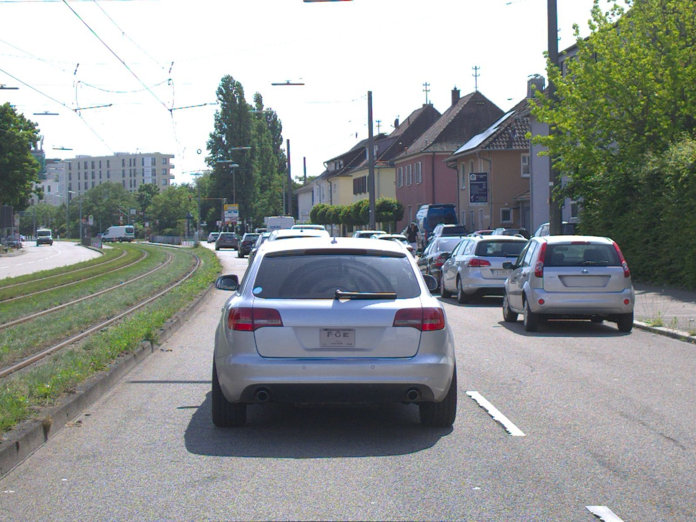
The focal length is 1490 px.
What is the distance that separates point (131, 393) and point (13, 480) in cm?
500

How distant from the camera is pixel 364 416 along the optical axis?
10.6 m

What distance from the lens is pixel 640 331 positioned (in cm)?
2275

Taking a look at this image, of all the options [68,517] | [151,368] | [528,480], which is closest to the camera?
[68,517]

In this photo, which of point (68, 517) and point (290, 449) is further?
point (290, 449)

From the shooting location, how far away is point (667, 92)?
43.7 m

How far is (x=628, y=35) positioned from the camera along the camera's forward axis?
4421 cm

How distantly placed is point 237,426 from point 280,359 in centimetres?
95

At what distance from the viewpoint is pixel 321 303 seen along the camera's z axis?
10.2 m

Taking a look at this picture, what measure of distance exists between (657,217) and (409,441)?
27.9m

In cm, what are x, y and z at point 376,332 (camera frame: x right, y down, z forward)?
(19, 48, 1019)

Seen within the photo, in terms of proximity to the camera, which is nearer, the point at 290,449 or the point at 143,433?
the point at 290,449

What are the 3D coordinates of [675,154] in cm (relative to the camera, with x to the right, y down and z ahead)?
(853, -276, 3894)

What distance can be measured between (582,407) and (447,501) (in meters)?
4.80

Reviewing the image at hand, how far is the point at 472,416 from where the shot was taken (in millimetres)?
12303

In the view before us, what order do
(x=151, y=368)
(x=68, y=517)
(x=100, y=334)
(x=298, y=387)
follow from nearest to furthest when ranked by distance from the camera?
(x=68, y=517) < (x=298, y=387) < (x=151, y=368) < (x=100, y=334)

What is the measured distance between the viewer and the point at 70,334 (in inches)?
784

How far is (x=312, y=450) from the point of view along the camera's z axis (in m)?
10.5

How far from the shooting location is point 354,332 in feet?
33.5

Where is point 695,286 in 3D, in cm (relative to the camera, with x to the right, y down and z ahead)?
(832, 59, 3583)

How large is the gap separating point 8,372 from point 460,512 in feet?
25.2

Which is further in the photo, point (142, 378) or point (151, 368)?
point (151, 368)

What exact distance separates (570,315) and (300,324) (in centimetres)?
1335
